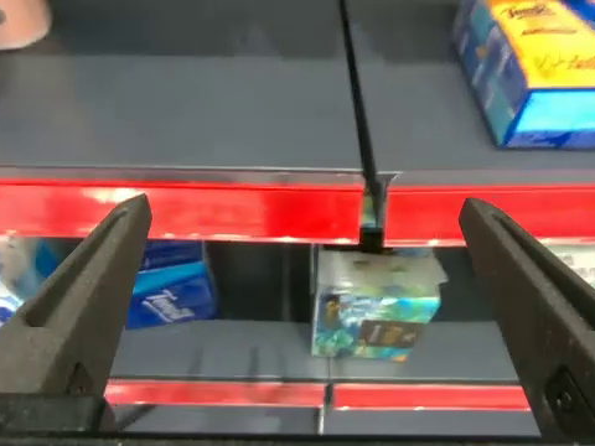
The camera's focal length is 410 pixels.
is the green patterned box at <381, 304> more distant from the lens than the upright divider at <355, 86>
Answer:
yes
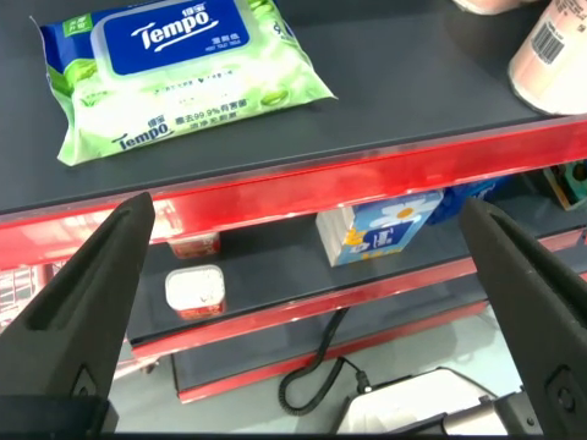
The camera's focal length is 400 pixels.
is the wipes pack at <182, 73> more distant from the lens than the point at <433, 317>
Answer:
no
